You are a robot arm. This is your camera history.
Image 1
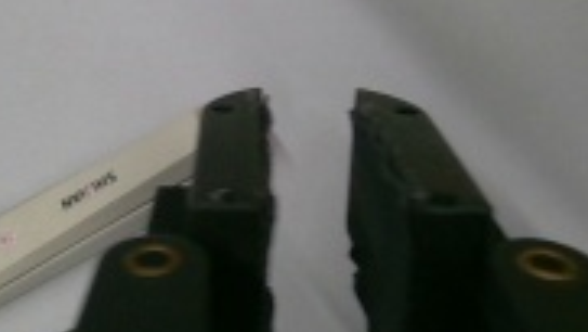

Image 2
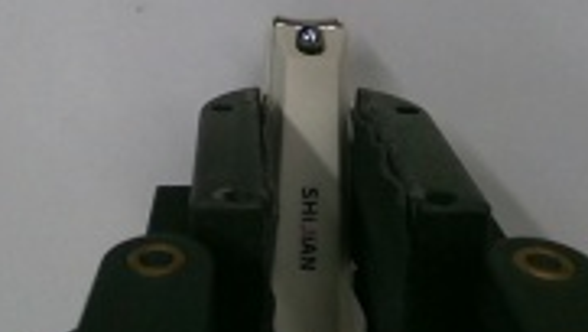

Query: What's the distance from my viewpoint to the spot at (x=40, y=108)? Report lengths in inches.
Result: 4.9 in
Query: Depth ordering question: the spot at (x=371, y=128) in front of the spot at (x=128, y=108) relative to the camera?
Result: yes
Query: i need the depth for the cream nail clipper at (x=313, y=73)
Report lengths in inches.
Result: 3.5 in
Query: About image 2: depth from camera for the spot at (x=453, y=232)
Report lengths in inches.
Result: 2.7 in
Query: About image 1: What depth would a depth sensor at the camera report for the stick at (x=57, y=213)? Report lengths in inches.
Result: 5.4 in
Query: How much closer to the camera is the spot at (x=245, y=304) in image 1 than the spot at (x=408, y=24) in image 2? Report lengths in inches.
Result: 1.9 in
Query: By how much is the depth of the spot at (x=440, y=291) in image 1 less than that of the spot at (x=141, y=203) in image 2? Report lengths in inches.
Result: 1.7 in
